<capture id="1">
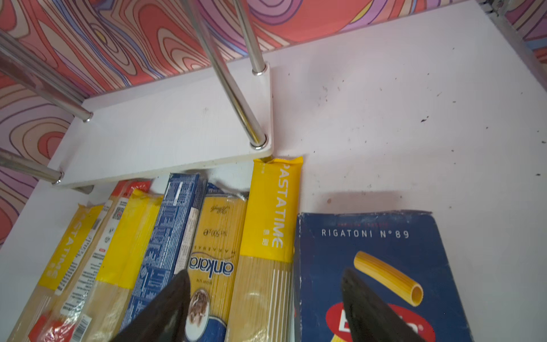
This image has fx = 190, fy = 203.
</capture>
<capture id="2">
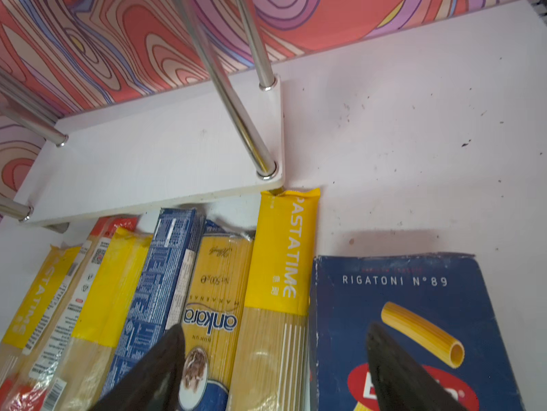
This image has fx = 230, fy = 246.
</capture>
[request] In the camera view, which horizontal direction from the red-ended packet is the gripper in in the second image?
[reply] right
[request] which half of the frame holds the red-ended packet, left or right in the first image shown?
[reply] left
